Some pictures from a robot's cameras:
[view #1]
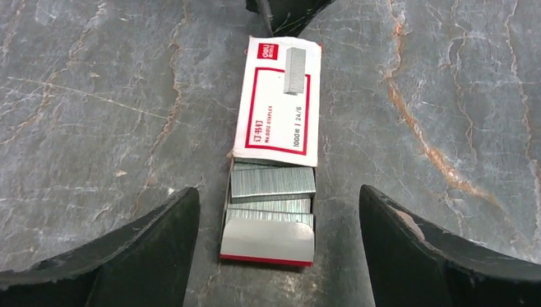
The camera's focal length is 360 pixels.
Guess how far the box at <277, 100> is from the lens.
about 6.4 inches

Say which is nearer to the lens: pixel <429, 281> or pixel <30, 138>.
pixel <429, 281>

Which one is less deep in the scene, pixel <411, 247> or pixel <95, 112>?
pixel <411, 247>

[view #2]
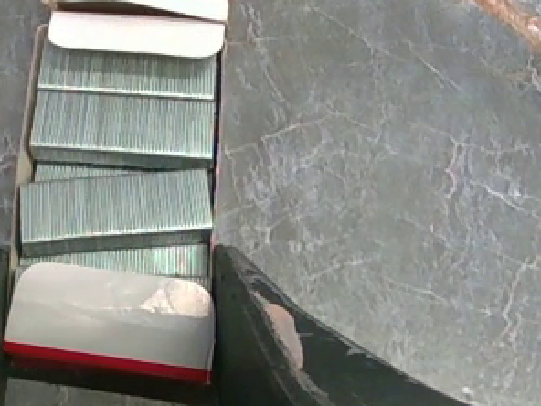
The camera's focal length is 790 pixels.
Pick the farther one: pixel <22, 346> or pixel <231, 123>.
pixel <231, 123>

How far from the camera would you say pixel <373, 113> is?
about 6.9 inches

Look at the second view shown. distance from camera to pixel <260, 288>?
about 4.8 inches

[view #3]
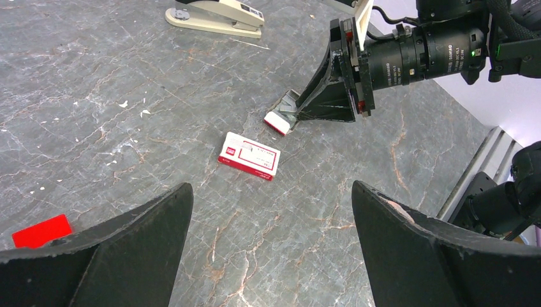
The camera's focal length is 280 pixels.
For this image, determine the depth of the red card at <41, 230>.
about 7.9 inches

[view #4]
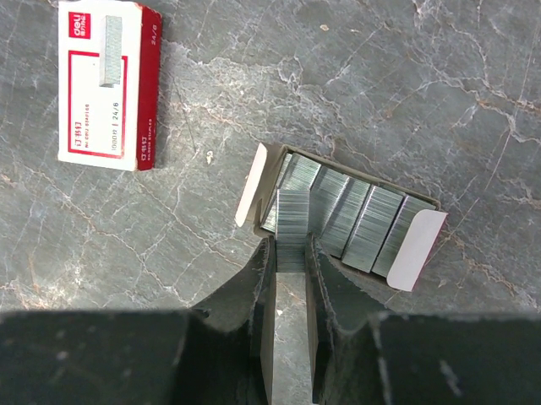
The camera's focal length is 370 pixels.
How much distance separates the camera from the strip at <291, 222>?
about 5.5 inches

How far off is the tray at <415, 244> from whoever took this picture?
about 5.6 inches

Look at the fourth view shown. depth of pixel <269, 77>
about 6.2 inches

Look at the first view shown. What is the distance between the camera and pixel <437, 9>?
about 8.7 inches

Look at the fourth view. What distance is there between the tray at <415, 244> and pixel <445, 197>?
about 1.0 inches

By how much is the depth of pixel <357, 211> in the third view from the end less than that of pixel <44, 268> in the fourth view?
1.3 inches

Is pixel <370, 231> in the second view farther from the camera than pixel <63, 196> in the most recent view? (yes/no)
no

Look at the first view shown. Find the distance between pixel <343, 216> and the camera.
about 6.2 inches

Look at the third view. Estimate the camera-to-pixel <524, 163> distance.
about 13.7 inches

